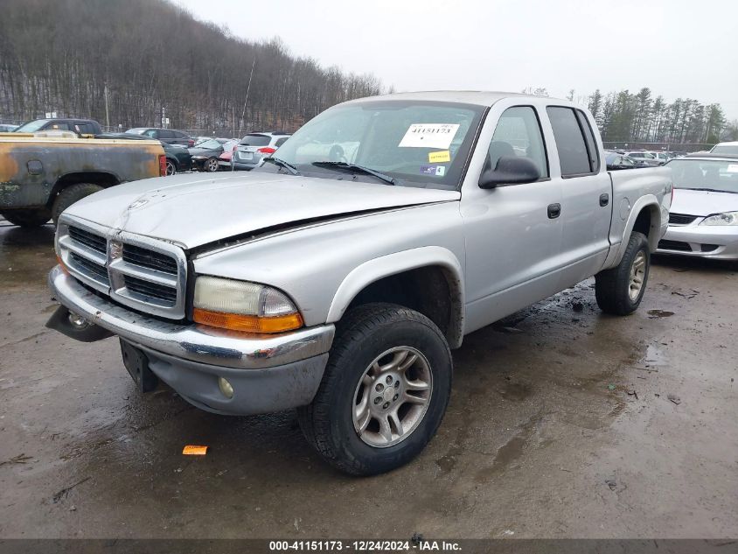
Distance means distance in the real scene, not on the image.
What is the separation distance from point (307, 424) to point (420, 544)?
2.19 ft

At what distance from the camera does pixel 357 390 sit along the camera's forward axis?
7.79ft

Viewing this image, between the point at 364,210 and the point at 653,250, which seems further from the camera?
the point at 653,250

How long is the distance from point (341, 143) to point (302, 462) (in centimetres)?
200

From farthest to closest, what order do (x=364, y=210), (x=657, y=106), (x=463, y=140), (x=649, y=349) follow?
(x=657, y=106) > (x=649, y=349) > (x=463, y=140) > (x=364, y=210)

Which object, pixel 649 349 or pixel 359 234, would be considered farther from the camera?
pixel 649 349

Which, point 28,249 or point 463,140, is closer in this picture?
point 463,140

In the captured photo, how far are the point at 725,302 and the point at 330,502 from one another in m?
5.29

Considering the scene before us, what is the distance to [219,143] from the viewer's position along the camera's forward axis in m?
22.9

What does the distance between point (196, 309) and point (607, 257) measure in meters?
3.46

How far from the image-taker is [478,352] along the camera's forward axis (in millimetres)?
4187

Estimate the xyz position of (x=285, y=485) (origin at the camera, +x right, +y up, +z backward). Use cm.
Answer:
(-39, -98, -253)

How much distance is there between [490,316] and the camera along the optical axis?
10.5 feet

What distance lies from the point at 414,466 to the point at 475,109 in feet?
6.80

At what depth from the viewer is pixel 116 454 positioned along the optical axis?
275 cm

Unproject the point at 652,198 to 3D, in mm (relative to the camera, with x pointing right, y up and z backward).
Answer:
(2576, 714, -4888)

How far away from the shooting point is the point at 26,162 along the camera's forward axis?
656cm

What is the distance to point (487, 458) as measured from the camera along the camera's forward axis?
279 centimetres

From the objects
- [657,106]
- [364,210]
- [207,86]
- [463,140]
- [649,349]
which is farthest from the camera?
[207,86]

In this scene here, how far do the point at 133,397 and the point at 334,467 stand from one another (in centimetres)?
156

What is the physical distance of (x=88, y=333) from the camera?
2.67 meters

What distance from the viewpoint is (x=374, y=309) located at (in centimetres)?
247

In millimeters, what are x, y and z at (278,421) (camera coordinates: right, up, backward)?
(-523, -834, -3114)
